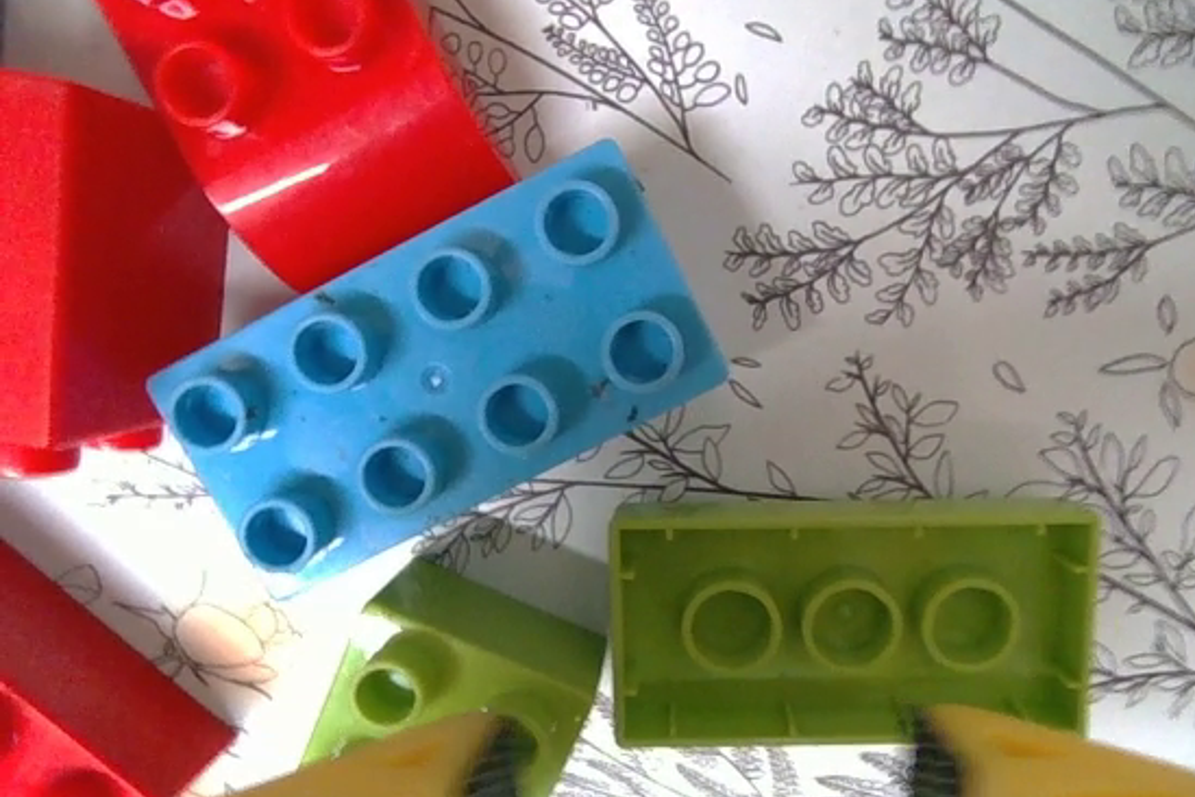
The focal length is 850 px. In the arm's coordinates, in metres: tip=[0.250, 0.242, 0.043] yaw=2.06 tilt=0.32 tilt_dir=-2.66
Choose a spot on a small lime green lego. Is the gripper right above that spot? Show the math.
Small lime green lego: at (775, 621)
Spot straight below the gripper: (711, 681)
Gap right in the image: about 0.008 m
Gap up in the image: about 0.009 m
Image right, in the arm's axes = (cos(yaw), sin(yaw)) = (cos(2.06), sin(2.06)) = (-0.470, 0.883)
Image up, in the arm's axes = (-sin(yaw), cos(yaw)) = (-0.883, -0.470)
Move = gap right * image right + gap up * image up = 0.008 * (-0.470, 0.883) + 0.009 * (-0.883, -0.470) = (-0.012, 0.003) m
New position = tip + move = (0.250, 0.242) + (-0.012, 0.003) = (0.238, 0.245) m
Length of the move = sqrt((-0.012)^2 + 0.003^2) = 0.012 m
Lined up (within 0.02 m)? 0.012 < 0.02, so yes
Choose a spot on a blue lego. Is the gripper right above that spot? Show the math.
Blue lego: at (534, 325)
Spot straight below the gripper: (711, 681)
Gap right in the image: about -0.020 m
Gap up in the image: about 0.047 m
Image right, in the arm's axes = (cos(yaw), sin(yaw)) = (cos(2.06), sin(2.06)) = (-0.470, 0.883)
Image up, in the arm's axes = (-sin(yaw), cos(yaw)) = (-0.883, -0.470)
Move = gap right * image right + gap up * image up = -0.020 * (-0.470, 0.883) + 0.047 * (-0.883, -0.470) = (-0.032, -0.040) m
New position = tip + move = (0.250, 0.242) + (-0.032, -0.040) = (0.218, 0.202) m
Length of the move = sqrt((-0.032)^2 + (-0.040)^2) = 0.051 m
Lined up (within 0.02 m)? 0.051 >= 0.02, so no
